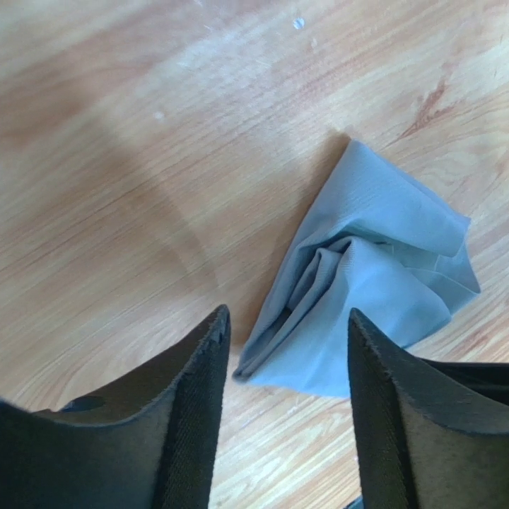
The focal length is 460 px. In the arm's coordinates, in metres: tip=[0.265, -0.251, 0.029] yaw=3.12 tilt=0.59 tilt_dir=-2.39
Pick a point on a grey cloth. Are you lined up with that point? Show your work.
Grey cloth: at (377, 260)
Where the gripper would land: (261, 284)
Error right in the picture ≈ 0.035 m
Error up in the picture ≈ 0.013 m
Picture right, in the arm's axes = (cos(yaw), sin(yaw)) = (cos(3.12), sin(3.12)) = (-1.000, 0.022)
Picture up, in the arm's axes = (-sin(yaw), cos(yaw)) = (-0.022, -1.000)
Move = error right · picture right + error up · picture up = 0.035 · (-1.000, 0.022) + 0.013 · (-0.022, -1.000) = (-0.035, -0.012) m
Target = tip + move = (0.265, -0.251) + (-0.035, -0.012) = (0.230, -0.263) m
Length of the move = √((-0.035)² + (-0.012)²) = 0.037 m
Lined up (within 0.02 m)? 0.037 ≥ 0.02, so no
